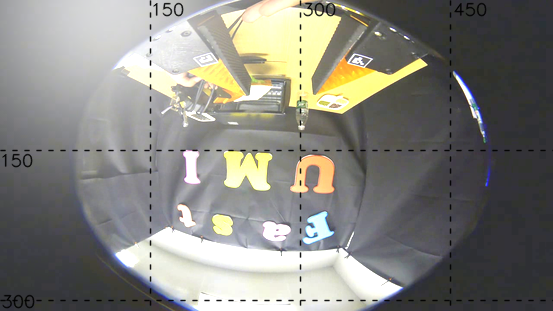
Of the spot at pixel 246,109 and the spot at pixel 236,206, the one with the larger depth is the spot at pixel 236,206.
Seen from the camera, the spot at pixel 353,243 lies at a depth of 75 cm.
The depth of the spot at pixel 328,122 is 86 cm.
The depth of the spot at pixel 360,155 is 85 cm.
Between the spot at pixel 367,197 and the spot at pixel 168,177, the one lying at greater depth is the spot at pixel 168,177.
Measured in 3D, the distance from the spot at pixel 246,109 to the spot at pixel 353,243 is 127 cm.
